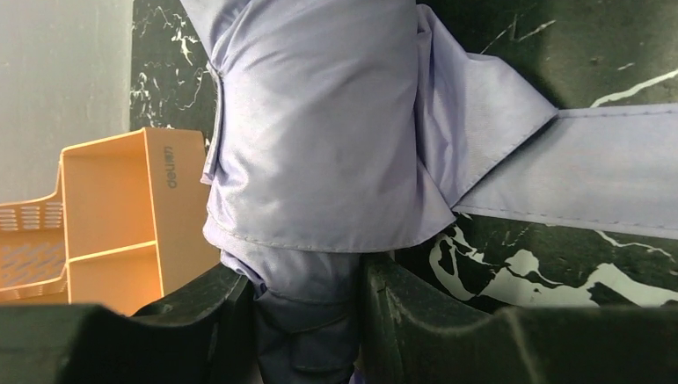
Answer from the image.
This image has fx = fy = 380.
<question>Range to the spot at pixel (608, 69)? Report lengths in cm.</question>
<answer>Looks like 9.2 centimetres.</answer>
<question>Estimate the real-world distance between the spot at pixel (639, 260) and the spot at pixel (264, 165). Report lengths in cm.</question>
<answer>Straight line: 8.9 centimetres.</answer>
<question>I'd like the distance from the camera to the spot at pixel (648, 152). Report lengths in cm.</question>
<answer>8.7 centimetres, roughly.</answer>
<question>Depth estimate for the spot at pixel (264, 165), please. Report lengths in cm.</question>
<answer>9.3 centimetres, roughly.</answer>
